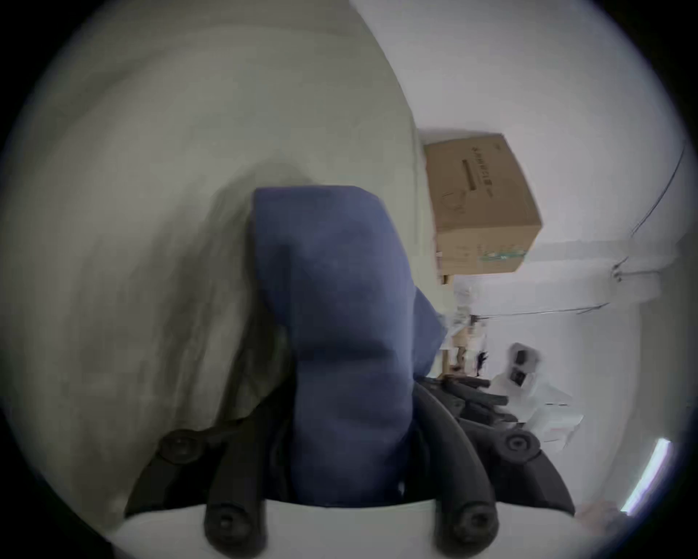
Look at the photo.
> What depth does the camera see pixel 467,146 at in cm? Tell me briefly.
82.8 cm or so.
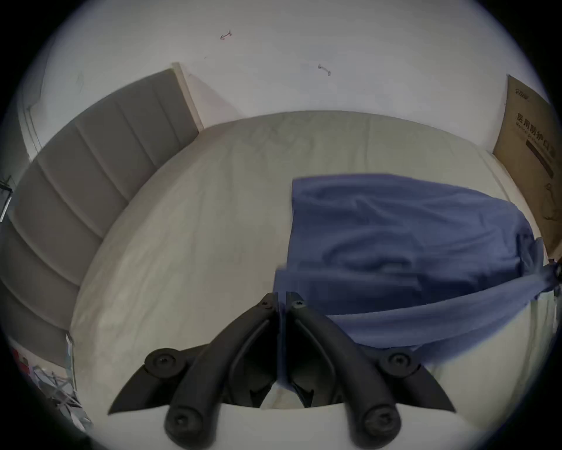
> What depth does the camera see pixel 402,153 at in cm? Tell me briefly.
28.4 cm or so.
